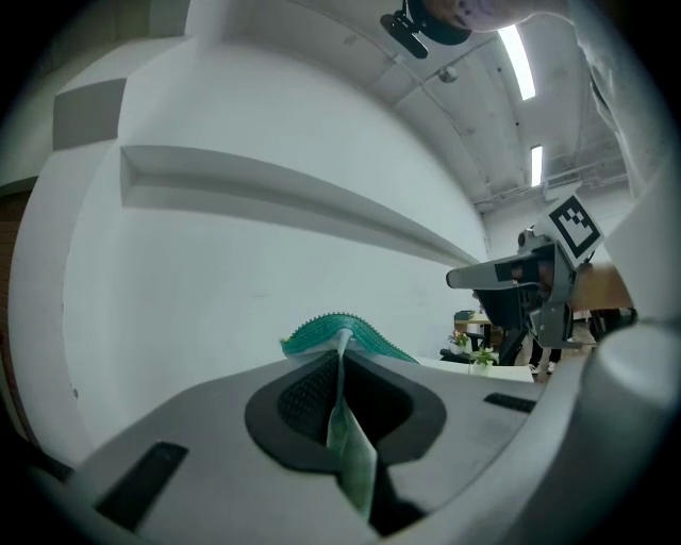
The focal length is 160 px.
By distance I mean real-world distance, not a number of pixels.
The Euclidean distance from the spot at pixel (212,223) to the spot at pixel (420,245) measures 55 inches.
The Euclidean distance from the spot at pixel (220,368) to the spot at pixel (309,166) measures 32 inches.
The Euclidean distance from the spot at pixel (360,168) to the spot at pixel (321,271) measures 22 inches.
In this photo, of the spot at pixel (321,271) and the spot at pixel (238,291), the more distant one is the spot at pixel (321,271).
